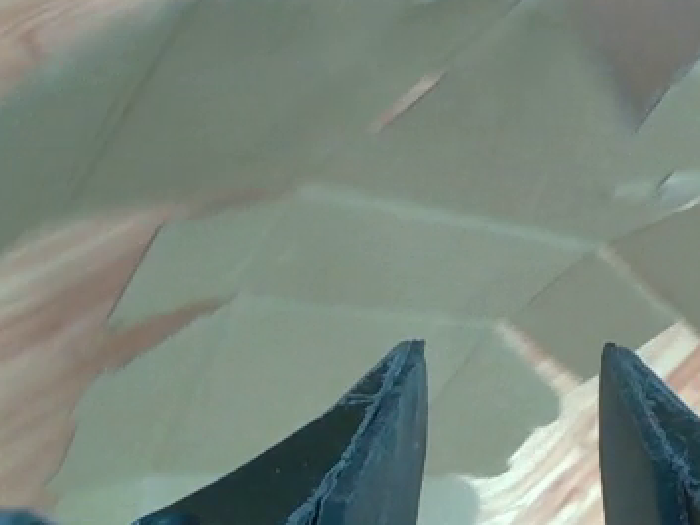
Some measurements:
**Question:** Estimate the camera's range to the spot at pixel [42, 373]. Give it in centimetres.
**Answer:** That's 36.9cm.

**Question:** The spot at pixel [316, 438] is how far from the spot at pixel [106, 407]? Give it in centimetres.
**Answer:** Around 27.9cm.

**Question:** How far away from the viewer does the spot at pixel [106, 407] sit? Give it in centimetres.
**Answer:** Maybe 36.4cm.

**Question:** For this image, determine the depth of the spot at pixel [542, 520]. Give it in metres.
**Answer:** 0.409m from the camera.

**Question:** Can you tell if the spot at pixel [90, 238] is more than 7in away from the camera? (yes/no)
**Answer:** yes

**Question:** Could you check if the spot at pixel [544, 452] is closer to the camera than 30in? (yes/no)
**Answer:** yes

